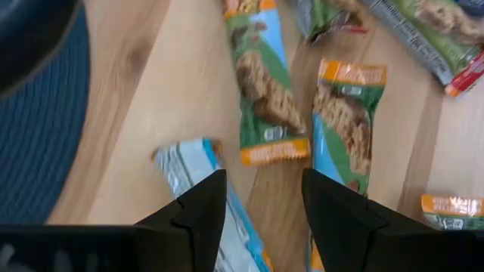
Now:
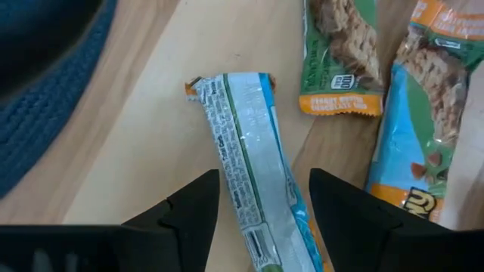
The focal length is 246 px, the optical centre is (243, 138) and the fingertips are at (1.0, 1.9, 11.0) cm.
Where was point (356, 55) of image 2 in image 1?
[278, 112]
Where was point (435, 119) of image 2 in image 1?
[349, 154]
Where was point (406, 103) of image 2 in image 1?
[325, 144]
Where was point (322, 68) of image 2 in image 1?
[253, 126]
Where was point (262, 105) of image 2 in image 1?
[207, 165]
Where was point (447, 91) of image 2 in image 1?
[354, 129]
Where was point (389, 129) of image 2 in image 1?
[316, 167]
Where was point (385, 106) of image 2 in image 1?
[312, 147]
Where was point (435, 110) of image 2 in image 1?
[348, 147]
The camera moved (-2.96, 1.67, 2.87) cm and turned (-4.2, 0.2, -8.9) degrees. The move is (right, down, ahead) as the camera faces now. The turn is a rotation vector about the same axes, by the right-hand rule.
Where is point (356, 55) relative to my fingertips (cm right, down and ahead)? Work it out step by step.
In image 1: (278, 112)
Lens distortion: small
Corrected for the turn = (278, 112) rotated by (4.2, -0.2, 8.9) degrees = (283, 99)
Parallax in x = 283 - 356 = -73 px
Pixels from centre = 283 - 243 = 40 px
Depth = (focal length * move right - pixels from centre * move ahead) / parallax = (246 * (-2.96) - 40 * 2.87) / (-73) = (-728.16 - 114.8) / (-73) = -842.96 / (-73) = 11.5 cm
Right of the camera = (x - centre x) * depth / focal length = (356 - 243) * 11.5 / 246 = 5.3 cm
Down from the camera = (y - centre y) * depth / focal length = (55 - 138) * 11.5 / 246 = -3.9 cm
Offset = (right, down, depth) - fingertips = (5.3, -3.9, 11.5) - (1.0, 1.9, 11.0) = (4.3, -5.8, 0.5) cm
Is that point where the fingertips would close? no
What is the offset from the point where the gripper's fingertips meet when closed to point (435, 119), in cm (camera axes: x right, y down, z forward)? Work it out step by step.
In image 1: (349, 154)
Lens distortion: small
Corrected for the turn = (349, 154) rotated by (4.2, -0.2, 8.9) degrees = (345, 152)
Parallax in x = 345 - 435 = -90 px
Pixels from centre = 345 - 243 = 102 px
Depth = (focal length * move right - pixels from centre * move ahead) / parallax = (246 * (-2.96) - 102 * 2.87) / (-90) = (-728.16 - 292.74) / (-90) = -1020.9 / (-90) = 11.3 cm
Right of the camera = (x - centre x) * depth / focal length = (435 - 243) * 11.3 / 246 = 8.8 cm
Down from the camera = (y - centre y) * depth / focal length = (119 - 138) * 11.3 / 246 = -0.9 cm
Offset = (right, down, depth) - fingertips = (8.8, -0.9, 11.3) - (1.0, 1.9, 11.0) = (7.8, -2.8, 0.3) cm
Is that point where the fingertips would close? no
